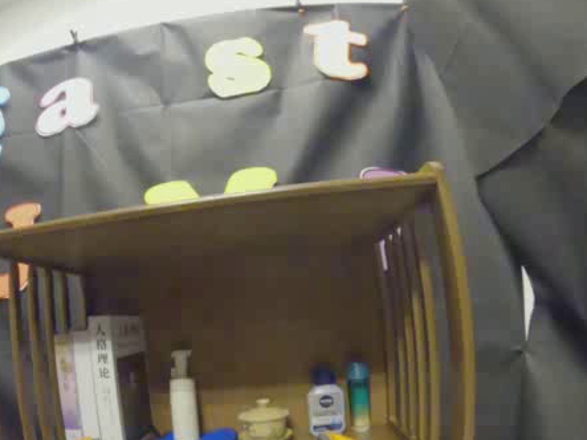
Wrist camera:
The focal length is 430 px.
As seen in the photo, which lies farther from the camera: the point at [104, 386] or the spot at [386, 370]?
the spot at [386, 370]
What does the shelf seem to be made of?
Brown wood
camera to the spot at [514, 65] distance pls
approximately 90.7 cm
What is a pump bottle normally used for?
It is used to dispense liquids such as soap or lotion by pressing the top.
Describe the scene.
A brown shelf with slatted sides holds some books, a white pump bottle, a small lidded pot and a couple of other bottles. Behind it hangs a dark, wrinkled backdrop decorated with colorful cut-out letters. Part of a pale wall shows at the top left.
Is the spot at [17, 300] nearer the camera than the lidded cup at [264, 422] is? Return a boolean.
true
